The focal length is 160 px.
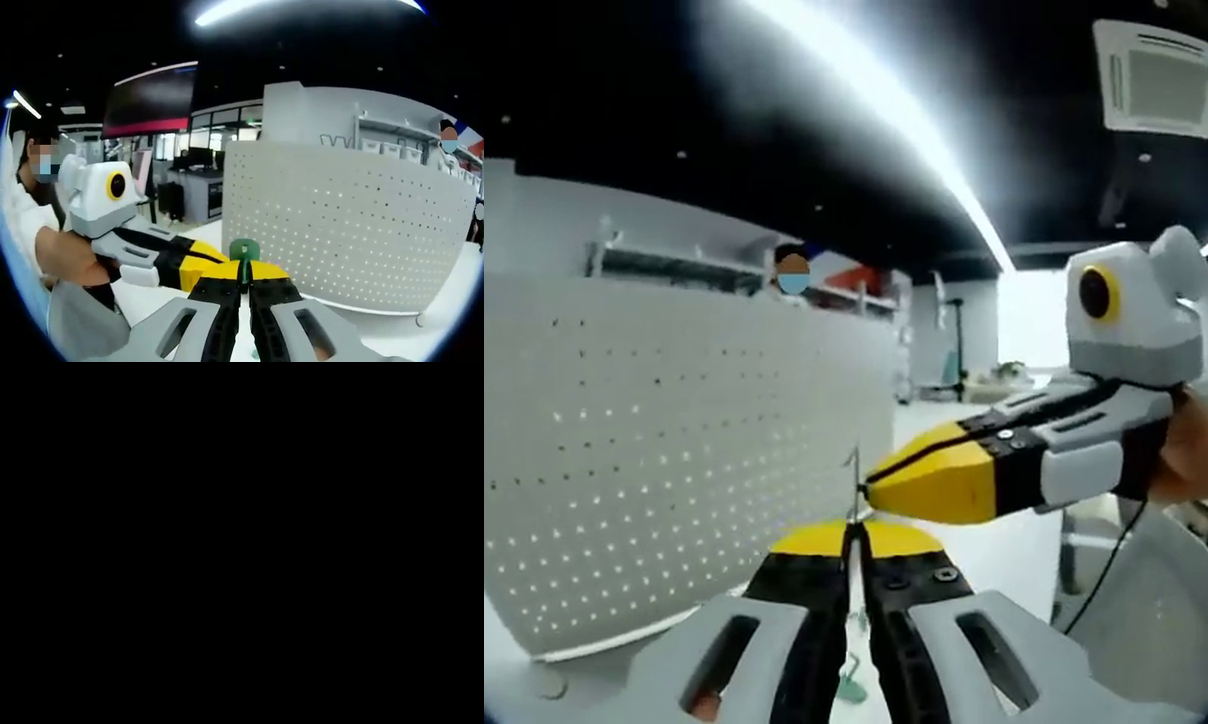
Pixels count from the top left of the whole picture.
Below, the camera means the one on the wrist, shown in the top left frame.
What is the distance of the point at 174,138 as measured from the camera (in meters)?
4.856

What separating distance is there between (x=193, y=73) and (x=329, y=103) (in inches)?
103.21

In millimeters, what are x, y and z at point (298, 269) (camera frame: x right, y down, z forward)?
(129, 203, 334)

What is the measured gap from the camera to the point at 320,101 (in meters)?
2.342

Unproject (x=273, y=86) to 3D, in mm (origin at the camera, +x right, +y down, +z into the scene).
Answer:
(550, -1965, 2684)

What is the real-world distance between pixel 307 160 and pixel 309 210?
104mm

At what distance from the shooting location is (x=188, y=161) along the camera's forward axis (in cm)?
279.6

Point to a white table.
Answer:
[445, 290]

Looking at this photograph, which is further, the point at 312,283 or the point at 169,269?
the point at 312,283

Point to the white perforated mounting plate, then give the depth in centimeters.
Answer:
(340, 226), 27.4 centimeters

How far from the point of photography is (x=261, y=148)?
14.04 inches

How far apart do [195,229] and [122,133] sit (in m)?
0.610

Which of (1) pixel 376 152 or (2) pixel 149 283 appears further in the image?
(1) pixel 376 152

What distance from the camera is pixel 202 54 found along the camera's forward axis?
191.8 cm

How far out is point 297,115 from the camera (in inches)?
100.02

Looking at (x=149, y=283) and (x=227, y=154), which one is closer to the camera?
(x=149, y=283)

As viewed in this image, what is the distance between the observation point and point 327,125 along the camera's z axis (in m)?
2.346

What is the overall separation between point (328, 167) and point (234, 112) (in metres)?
4.265

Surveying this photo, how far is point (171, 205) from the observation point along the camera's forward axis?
2.463m
